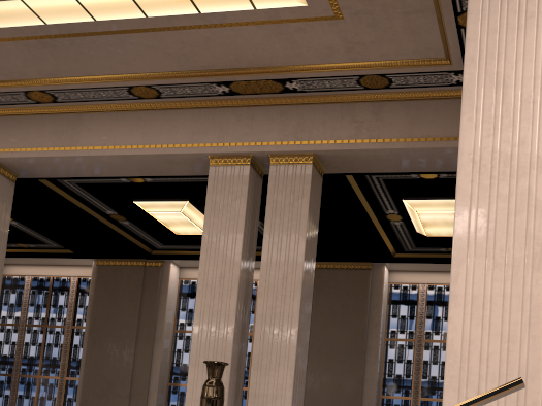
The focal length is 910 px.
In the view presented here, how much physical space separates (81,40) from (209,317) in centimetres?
453

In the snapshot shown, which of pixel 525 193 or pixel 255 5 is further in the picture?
pixel 255 5

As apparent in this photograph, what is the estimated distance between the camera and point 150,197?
714 inches

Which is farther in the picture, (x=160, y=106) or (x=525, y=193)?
(x=160, y=106)

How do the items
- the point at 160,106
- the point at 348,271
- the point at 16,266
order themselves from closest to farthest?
1. the point at 160,106
2. the point at 348,271
3. the point at 16,266

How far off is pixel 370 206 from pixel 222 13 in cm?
587

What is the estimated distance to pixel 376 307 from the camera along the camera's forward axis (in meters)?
20.5

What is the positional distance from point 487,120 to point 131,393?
52.6ft

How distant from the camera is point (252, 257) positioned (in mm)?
14987

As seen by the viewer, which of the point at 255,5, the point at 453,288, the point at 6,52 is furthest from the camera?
the point at 6,52

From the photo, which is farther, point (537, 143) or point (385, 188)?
point (385, 188)

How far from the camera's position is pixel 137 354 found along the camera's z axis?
71.4ft

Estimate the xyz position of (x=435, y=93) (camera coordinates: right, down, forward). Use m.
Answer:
(2.47, -1.62, 14.17)

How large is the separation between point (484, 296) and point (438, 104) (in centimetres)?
775

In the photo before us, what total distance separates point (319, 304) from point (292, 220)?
6805 mm

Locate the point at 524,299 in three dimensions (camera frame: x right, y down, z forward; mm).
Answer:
(1864, 703, 6653)

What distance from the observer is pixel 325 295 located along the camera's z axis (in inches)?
822

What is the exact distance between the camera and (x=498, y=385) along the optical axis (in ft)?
21.4

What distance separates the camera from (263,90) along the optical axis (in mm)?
14703

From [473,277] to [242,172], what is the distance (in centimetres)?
840

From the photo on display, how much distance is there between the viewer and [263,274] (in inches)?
561

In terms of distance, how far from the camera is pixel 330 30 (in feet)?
42.4

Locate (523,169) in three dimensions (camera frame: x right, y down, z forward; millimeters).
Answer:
(1900, -244, 6972)
